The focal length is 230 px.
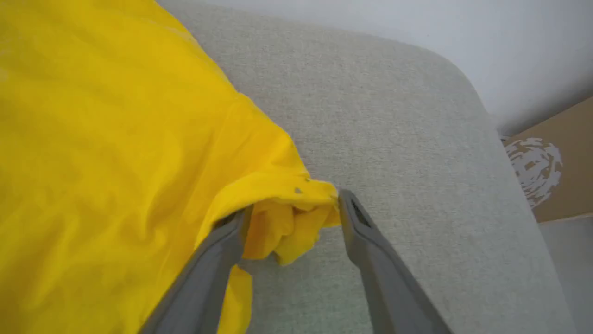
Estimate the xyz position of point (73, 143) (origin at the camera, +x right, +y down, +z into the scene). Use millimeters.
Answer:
(-124, -12, 123)

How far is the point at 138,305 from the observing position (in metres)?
0.100

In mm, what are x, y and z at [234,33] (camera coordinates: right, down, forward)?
(-57, -123, 212)

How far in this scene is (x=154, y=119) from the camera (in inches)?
5.28

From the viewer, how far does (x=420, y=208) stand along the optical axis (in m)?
0.173

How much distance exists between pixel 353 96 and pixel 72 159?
203mm

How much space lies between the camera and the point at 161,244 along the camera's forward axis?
108 mm

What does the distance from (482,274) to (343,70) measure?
206 mm

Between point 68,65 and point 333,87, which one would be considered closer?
point 68,65

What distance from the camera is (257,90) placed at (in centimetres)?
18.0

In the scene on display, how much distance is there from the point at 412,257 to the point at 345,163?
7.9cm

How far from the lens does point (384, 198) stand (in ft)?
0.546

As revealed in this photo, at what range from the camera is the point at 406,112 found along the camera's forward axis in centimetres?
21.9

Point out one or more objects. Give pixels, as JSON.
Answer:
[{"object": "brown cardboard box", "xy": [556, 176]}]

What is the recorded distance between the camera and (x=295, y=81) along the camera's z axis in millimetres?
197

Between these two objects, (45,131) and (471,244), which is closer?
(45,131)

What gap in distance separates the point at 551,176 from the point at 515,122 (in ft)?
0.561
